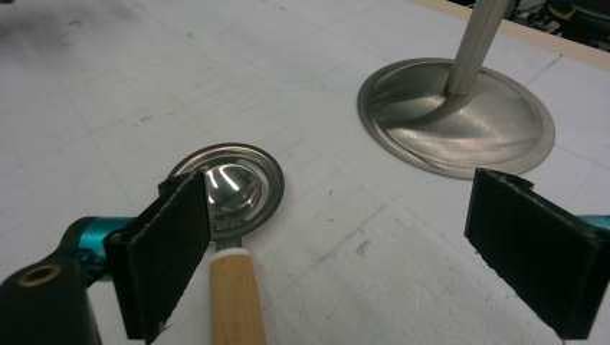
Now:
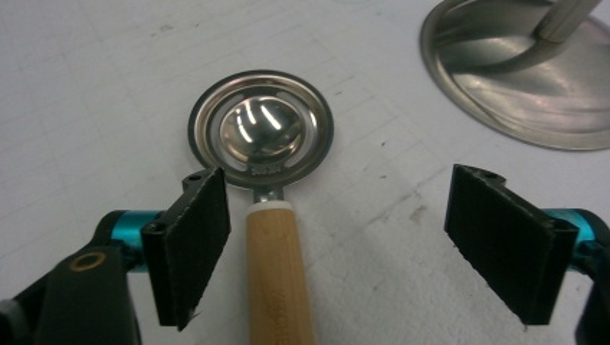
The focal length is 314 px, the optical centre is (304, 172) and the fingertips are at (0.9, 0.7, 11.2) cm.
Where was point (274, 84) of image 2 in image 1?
[233, 153]
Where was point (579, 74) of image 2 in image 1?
[487, 117]
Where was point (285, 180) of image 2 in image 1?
[244, 231]
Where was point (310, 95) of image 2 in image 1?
[263, 159]
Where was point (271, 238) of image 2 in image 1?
[229, 280]
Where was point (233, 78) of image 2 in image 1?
[199, 153]
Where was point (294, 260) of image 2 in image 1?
[249, 297]
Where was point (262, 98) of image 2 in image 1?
[224, 166]
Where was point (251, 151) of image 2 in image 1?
[212, 211]
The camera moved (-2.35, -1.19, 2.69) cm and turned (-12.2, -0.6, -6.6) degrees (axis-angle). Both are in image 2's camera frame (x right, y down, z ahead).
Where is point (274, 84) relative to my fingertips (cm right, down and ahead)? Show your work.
In image 1: (233, 153)
Lens distortion: small
With the camera's turn undone = (233, 153) rotated by (12.2, 0.6, 6.6) degrees = (240, 76)
Parallax in x = 240 − 274 = -34 px
Pixels from centre = 240 − 304 = -64 px
Depth = (focal length × move right − pixels from centre × move ahead) / parallax = (314 × (-2.35) − (-64) × 2.69) / (-34) = (-737.9 − (-172.16)) / (-34) = -565.74 / (-34) = 16.6 cm
Right of the camera = (x − centre x) × depth / focal length = (274 − 304) × 16.6 / 314 = -1.6 cm
Down from the camera = (y − centre y) × depth / focal length = (84 − 172) × 16.6 / 314 = -4.7 cm
From the fingertips = (right, down, depth) − fingertips = (-1.6, -4.7, 16.6) − (0.9, 0.7, 11.2) = (-2.5, -5.4, 5.4) cm
Between the fingers? no
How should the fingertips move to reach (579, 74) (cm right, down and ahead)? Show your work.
In image 1: (487, 117)
Lens distortion: small
With the camera's turn undone = (487, 117) rotated by (12.2, 0.6, 6.6) degrees = (511, 68)
Parallax in x = 511 − 579 = -68 px
Pixels from centre = 511 − 304 = 207 px
Depth = (focal length × move right − pixels from centre × move ahead) / parallax = (314 × (-2.35) − 207 × 2.69) / (-68) = (-737.9 − 556.83) / (-68) = -1294.73 / (-68) = 19.0 cm
Right of the camera ≈ 16.8 cm
Down from the camera ≈ -6.0 cm
From the fingertips = (right, down, depth) − fingertips = (16.8, -6.0, 19.0) − (0.9, 0.7, 11.2) = (15.9, -6.7, 7.8) cm
Between the fingers? no
